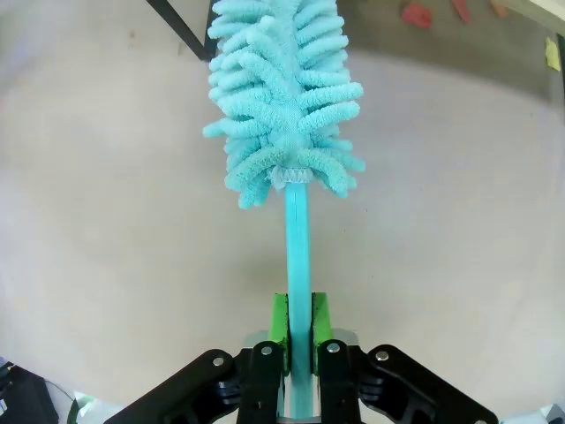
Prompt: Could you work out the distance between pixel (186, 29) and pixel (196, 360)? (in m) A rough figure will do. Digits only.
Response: 0.21

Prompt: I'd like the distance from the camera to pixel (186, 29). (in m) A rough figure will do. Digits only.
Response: 0.19

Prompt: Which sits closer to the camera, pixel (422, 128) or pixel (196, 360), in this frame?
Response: pixel (196, 360)

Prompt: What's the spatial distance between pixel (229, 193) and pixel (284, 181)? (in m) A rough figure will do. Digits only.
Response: 0.17

